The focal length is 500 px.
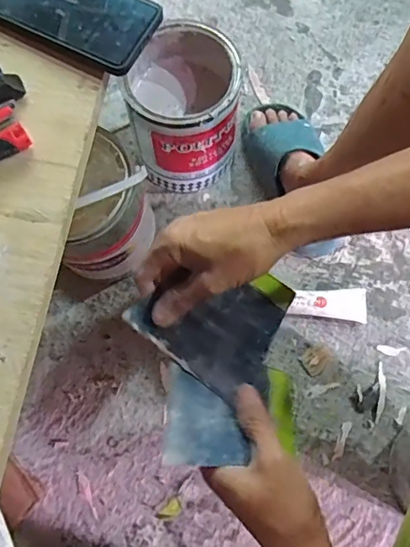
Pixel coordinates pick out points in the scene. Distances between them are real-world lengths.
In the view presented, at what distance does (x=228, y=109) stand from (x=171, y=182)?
199 millimetres

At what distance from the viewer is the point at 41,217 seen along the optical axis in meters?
0.400

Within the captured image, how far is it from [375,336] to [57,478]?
0.517m

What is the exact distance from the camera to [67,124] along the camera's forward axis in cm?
42.3

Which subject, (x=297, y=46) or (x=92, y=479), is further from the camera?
(x=297, y=46)

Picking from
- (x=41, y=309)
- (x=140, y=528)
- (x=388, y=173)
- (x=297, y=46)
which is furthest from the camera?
(x=297, y=46)

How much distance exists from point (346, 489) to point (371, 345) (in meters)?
0.209

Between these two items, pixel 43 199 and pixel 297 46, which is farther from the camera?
pixel 297 46

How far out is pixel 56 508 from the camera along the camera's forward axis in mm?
726

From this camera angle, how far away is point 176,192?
2.750 ft

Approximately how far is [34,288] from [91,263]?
12.44 inches

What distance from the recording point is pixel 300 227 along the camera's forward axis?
344mm

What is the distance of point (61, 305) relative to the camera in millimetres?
795

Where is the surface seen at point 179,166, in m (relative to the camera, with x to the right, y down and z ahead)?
(-0.039, -0.164, 0.768)

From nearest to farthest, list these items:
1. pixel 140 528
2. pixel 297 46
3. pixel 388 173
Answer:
pixel 388 173
pixel 140 528
pixel 297 46

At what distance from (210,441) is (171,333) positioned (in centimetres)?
8.8

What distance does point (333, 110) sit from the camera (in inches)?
34.50

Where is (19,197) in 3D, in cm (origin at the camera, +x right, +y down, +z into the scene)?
(-15.1, -6.2, 40.6)

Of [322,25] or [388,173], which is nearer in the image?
[388,173]

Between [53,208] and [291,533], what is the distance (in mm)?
291

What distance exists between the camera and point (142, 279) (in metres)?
0.395

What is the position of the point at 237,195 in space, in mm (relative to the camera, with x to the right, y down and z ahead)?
(54, -131, 841)

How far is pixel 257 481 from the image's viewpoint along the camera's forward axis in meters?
0.343
